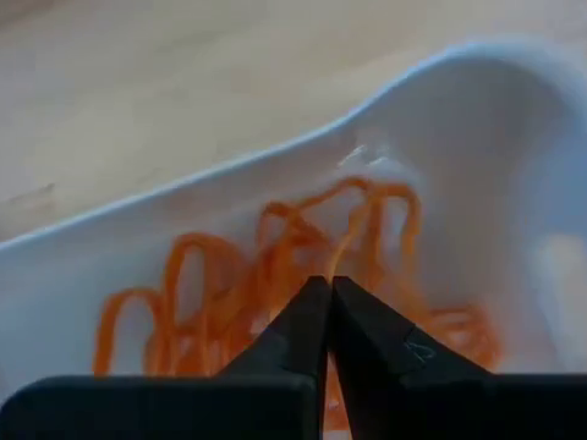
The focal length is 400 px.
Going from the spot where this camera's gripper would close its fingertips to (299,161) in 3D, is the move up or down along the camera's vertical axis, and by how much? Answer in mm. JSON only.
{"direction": "up", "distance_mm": 42}

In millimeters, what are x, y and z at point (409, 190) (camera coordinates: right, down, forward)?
(42, -11, 143)

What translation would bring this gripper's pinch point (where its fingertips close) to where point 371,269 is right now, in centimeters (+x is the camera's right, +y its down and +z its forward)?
(1.7, -0.3, 3.1)

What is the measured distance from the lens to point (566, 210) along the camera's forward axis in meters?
0.146

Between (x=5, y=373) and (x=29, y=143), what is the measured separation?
0.091 m

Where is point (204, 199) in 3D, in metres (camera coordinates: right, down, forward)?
(-0.033, -0.008, 0.149)

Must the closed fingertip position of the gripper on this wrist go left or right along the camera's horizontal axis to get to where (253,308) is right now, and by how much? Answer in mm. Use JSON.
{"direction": "left", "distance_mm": 24}

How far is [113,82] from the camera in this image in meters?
0.153

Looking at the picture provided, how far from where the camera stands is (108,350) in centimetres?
14.9

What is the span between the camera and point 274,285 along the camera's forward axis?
0.139m

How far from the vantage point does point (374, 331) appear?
2.84 inches

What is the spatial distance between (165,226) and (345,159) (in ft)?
0.236

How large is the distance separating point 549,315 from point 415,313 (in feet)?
0.174

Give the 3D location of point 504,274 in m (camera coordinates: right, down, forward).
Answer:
(0.078, 0.020, 0.145)

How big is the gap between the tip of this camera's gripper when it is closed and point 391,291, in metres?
0.040

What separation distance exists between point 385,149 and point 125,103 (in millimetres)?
101

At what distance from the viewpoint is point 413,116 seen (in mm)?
145

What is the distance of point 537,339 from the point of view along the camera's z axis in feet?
0.477

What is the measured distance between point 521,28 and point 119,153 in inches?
6.25

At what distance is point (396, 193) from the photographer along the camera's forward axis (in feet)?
0.469

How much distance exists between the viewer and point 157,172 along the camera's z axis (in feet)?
0.503

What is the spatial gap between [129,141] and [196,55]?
0.138ft
